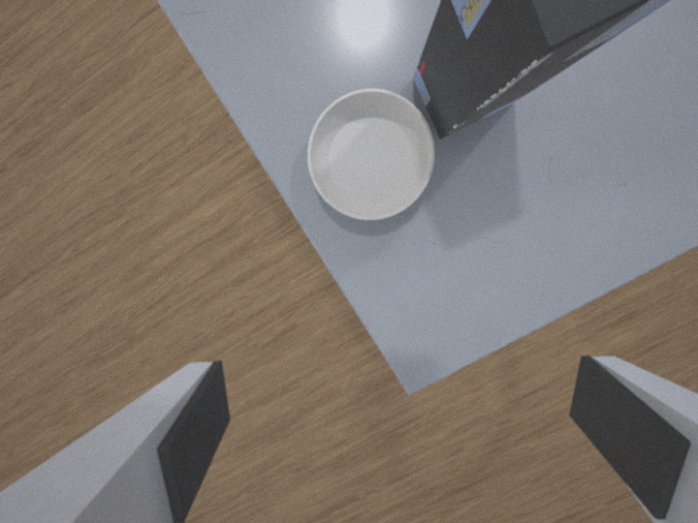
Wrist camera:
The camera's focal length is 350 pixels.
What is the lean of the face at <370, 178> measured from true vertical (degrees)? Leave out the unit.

90

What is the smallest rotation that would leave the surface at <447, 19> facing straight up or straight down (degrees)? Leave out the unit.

90

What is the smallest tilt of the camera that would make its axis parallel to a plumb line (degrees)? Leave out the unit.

11

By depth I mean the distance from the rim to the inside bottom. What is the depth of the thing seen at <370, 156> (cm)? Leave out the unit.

1.7

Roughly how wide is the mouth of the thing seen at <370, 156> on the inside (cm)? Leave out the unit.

6.1

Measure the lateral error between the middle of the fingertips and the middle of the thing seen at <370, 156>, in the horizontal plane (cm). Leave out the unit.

6.6

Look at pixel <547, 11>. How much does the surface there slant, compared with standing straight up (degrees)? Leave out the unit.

90

